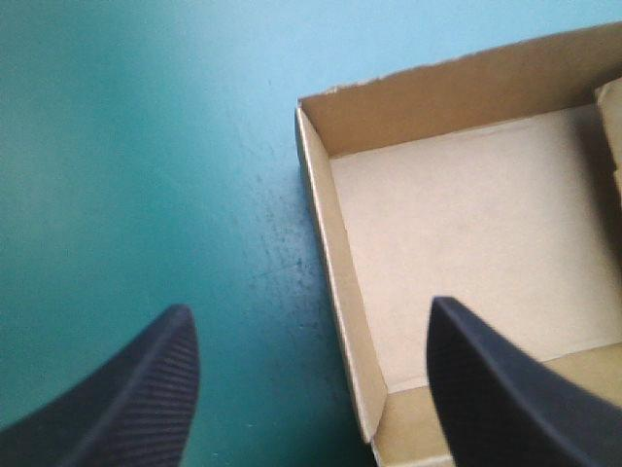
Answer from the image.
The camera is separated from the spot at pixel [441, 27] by 38.5 cm.
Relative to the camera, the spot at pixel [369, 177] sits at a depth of 36.1 cm.
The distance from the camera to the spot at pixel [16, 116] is 38.1 cm.
